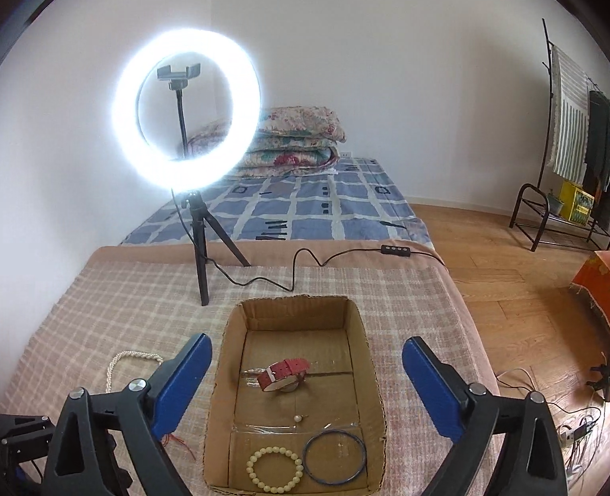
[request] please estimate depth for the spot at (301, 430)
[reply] About 22.8 cm.
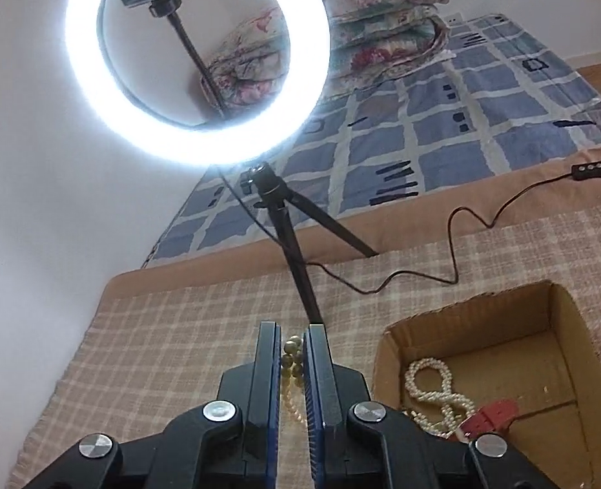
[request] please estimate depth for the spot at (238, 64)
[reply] About 105.0 cm.
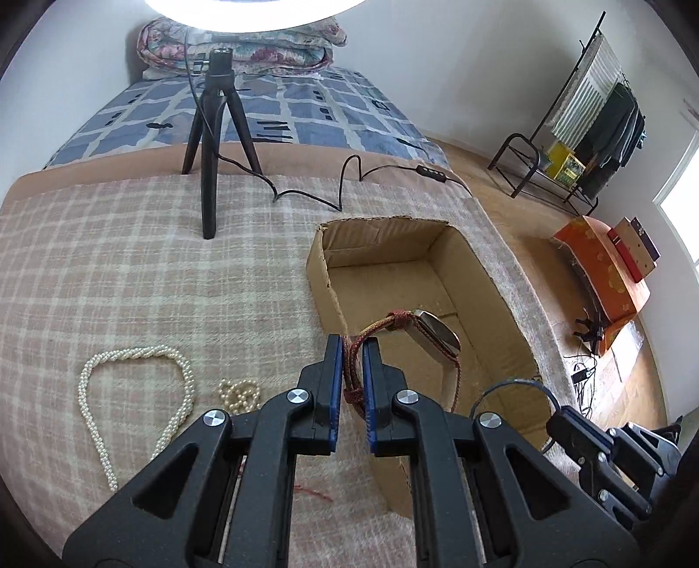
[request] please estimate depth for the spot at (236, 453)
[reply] About 6.1 cm.
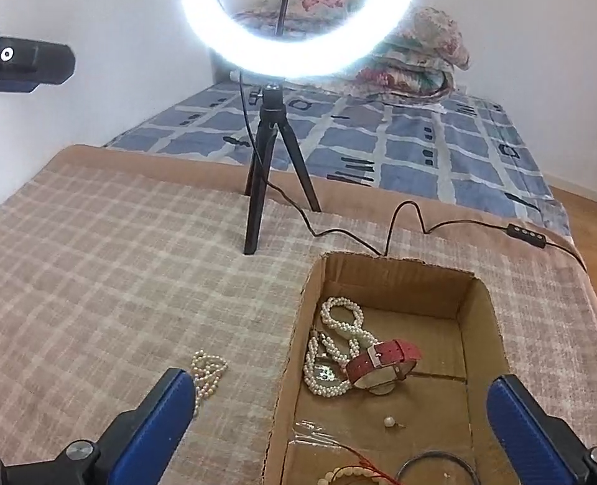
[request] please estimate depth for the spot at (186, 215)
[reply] About 52.8 cm.
